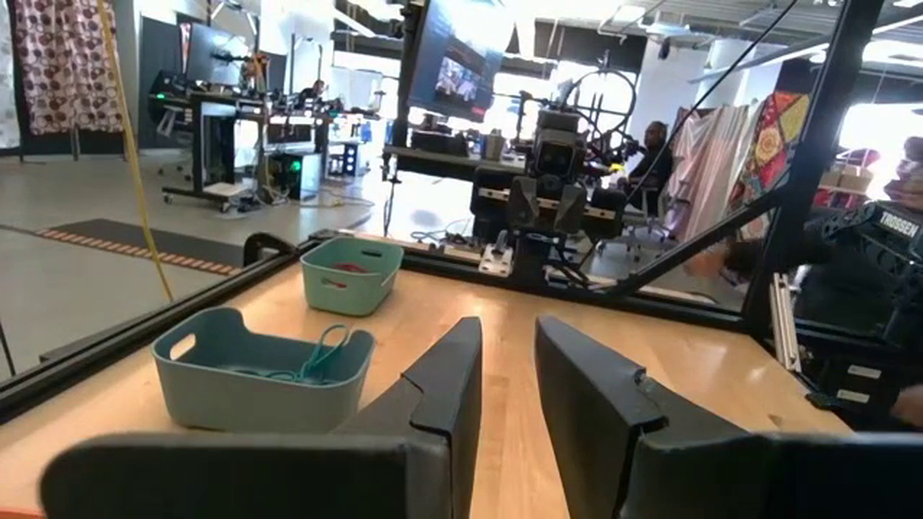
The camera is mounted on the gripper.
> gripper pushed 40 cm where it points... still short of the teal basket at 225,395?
no
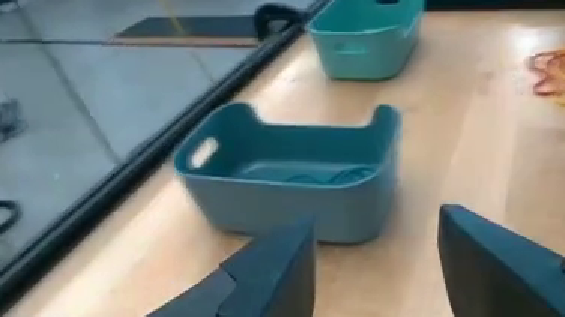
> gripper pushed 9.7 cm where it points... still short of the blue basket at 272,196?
yes
